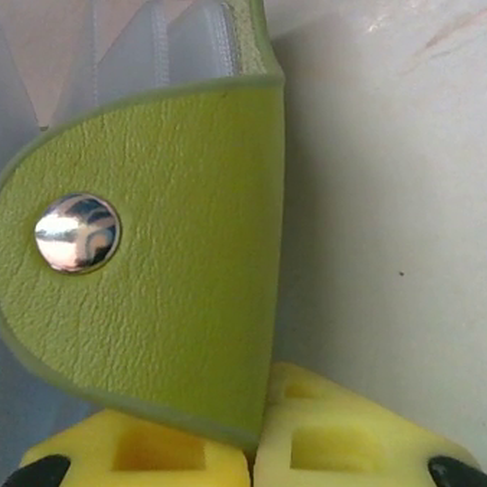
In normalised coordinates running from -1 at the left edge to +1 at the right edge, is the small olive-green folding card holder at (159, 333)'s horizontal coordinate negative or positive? Negative
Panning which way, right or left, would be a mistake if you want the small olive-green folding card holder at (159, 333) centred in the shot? Right
